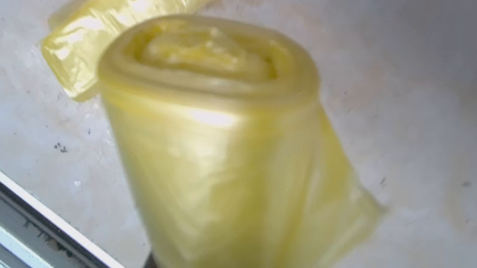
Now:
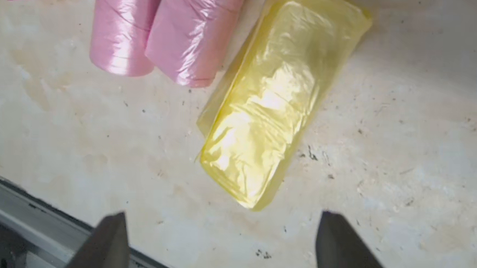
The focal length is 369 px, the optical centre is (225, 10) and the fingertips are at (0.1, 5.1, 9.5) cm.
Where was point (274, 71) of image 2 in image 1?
out of view
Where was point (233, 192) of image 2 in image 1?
[62, 79]
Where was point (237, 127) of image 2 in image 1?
[88, 29]
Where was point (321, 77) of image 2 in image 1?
[170, 17]
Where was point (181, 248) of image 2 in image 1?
out of view
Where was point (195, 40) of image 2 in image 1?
out of view
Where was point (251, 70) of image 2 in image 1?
out of view
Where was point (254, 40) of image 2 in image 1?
out of view
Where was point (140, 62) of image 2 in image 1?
out of view
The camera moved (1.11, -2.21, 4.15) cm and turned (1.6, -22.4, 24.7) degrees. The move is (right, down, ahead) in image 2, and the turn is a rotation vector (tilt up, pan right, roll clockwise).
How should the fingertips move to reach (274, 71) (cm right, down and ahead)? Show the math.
In image 1: out of view, so can't triangulate
Estimated depth ≈ 16.0 cm
Right of the camera = (x − centre x) × depth ÷ focal length = (274 − 225) × 16.0 ÷ 369 = 2.1 cm
Down from the camera = (y − centre y) × depth ÷ focal length = (71 − 10) × 16.0 ÷ 369 = 2.6 cm
Offset = (right, down, depth) − fingertips = (2.1, 2.6, 16.0) − (0.1, 5.1, 9.5) = (2.0, -2.5, 6.5) cm
If I closed now, would that point be between the fingertips? no
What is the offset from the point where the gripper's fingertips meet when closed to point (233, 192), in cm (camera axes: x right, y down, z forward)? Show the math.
In image 1: (62, 79)
Lens distortion: small, but non-square pixels can throw off triangulation
Estimated depth ≈ 17.3 cm
Right of the camera ≈ 0.4 cm
Down from the camera ≈ 7.9 cm
Offset = (right, down, depth) − fingertips = (0.4, 7.9, 17.3) − (0.1, 5.1, 9.5) = (0.3, 2.8, 7.8) cm
If I closed now, would that point be between the fingertips? no
